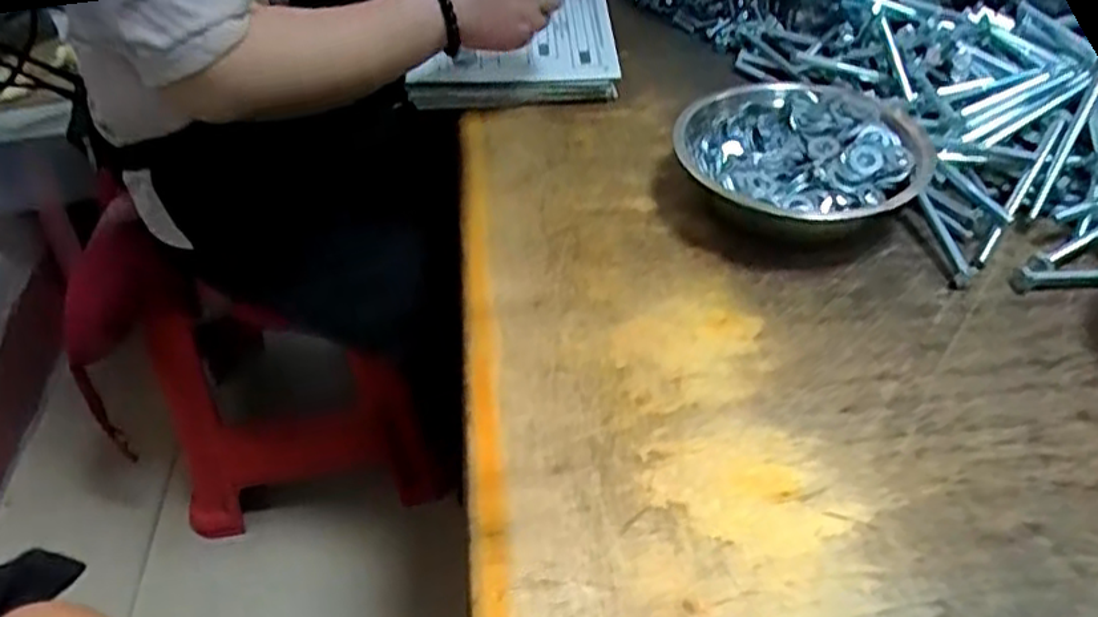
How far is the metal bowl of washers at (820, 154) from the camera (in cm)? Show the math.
Edge pixels: (677, 157), (935, 149)
Real size ≈ 20.0 cm
Size in pixels = √((935 - 677)² + (157 - 149)²) = 258 px
Focal length ≈ 830 px
Depth = focal length × real size / size in pixels = 830 × 20.0 / 258 = 64.3 cm
